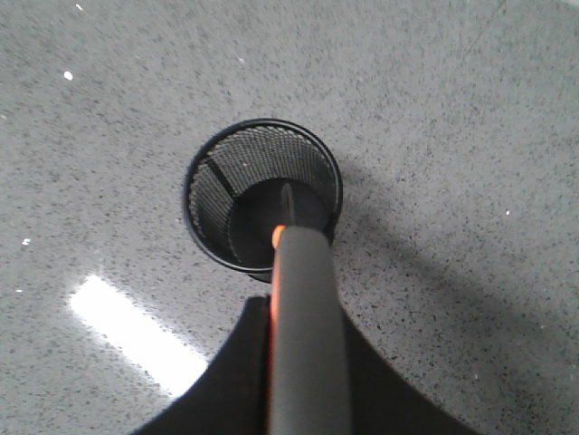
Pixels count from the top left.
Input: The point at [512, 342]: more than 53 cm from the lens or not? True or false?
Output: False
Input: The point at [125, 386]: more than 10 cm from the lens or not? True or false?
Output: True
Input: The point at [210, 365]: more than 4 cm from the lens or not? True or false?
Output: True
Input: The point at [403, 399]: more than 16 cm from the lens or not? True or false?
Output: False
